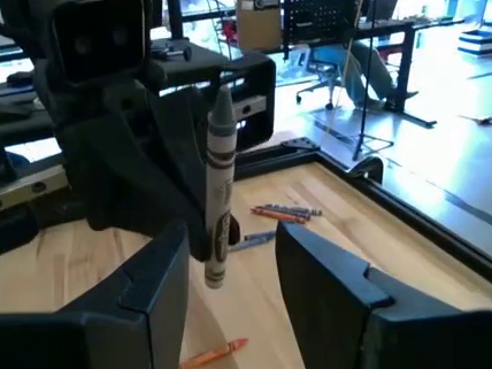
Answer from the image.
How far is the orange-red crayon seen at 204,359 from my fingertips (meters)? 0.329 m from the fingertips.
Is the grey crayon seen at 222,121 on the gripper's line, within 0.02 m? no
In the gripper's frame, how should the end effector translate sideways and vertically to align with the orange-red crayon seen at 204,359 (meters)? Move the gripper 0.009 m to the left and 0.264 m down.
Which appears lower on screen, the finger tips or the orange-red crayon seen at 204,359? In the shot, the orange-red crayon seen at 204,359 appears lower than the finger tips.
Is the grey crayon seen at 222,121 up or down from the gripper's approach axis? For pointing at the grey crayon seen at 222,121, the required vertical shift in gripper coordinates is up.
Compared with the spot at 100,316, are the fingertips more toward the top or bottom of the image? The fingertips are closer to the top edge than the spot at 100,316.
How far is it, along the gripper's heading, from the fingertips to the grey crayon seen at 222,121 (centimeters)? Something like 0.9 cm.
